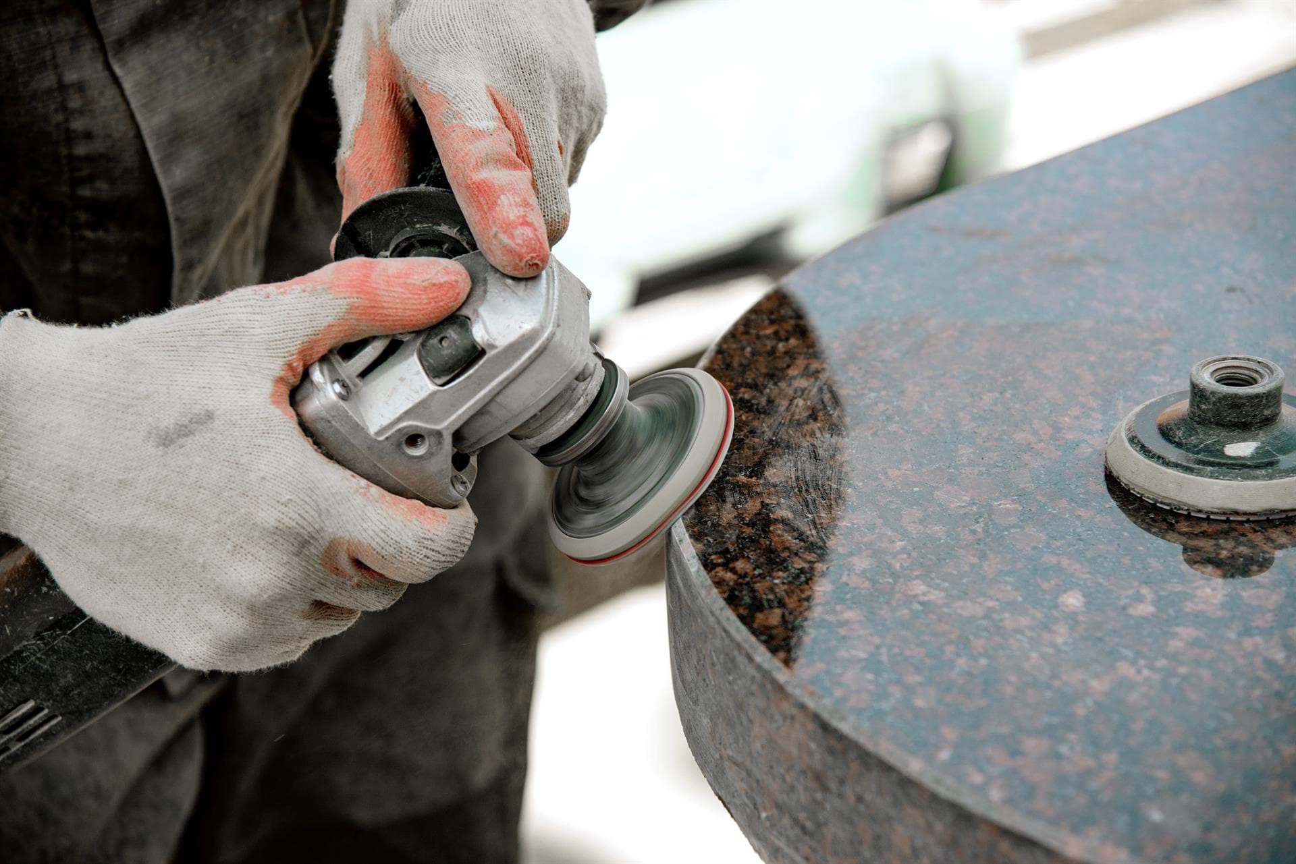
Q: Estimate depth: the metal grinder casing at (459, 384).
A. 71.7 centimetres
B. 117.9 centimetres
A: A
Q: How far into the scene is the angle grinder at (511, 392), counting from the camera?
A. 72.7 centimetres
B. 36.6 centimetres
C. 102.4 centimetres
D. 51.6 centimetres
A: A
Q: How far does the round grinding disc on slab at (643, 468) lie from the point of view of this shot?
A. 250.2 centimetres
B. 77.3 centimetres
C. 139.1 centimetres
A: B
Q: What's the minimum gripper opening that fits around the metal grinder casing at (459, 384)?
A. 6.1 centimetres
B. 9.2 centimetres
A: B
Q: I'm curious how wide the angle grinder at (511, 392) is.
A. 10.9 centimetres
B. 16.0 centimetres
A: A
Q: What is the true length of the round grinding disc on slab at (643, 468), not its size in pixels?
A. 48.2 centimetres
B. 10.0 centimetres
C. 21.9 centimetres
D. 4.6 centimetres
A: B
